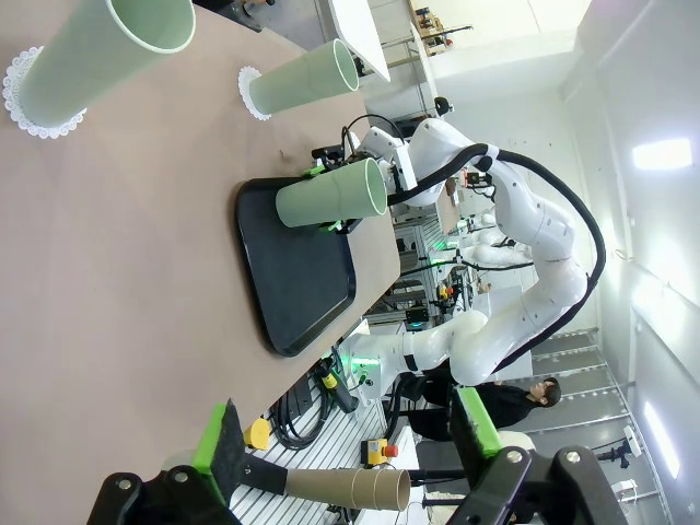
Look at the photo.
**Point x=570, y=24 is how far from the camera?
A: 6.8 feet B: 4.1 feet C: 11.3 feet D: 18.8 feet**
C

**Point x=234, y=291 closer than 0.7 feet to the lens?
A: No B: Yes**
A

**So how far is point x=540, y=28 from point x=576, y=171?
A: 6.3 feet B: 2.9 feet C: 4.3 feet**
A

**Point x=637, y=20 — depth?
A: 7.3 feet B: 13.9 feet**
A

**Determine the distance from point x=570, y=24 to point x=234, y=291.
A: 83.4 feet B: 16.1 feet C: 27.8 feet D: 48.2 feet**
B

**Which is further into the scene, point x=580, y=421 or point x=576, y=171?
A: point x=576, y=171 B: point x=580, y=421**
A

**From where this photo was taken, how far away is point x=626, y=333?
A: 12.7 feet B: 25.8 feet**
A

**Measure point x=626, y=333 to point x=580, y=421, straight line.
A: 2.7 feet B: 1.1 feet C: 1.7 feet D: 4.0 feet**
D

